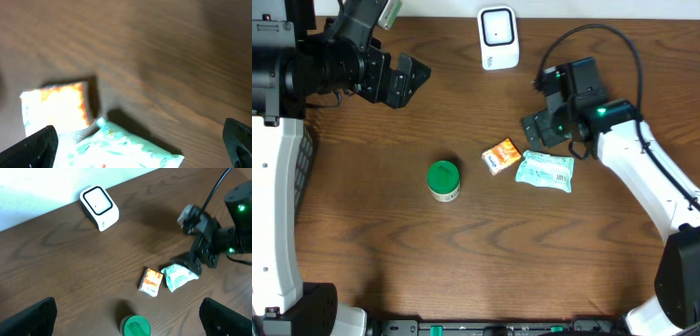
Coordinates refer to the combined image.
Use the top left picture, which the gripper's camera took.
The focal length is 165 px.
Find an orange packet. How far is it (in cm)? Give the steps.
Pixel: (56, 104)
Edge pixels: (22, 113), (88, 104)
Span in the image = sqrt((88 - 22)^2 + (113 - 104)^2) = 67 px
Physical span: about 7.2 cm
Depth = focal length * physical span / span in the image = 165 * 7.2 / 67 = 17.7 cm
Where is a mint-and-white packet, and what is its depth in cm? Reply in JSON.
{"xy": [127, 148], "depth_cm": 18.6}
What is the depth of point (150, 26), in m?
0.22
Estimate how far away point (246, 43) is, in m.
0.22
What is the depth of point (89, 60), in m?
0.22
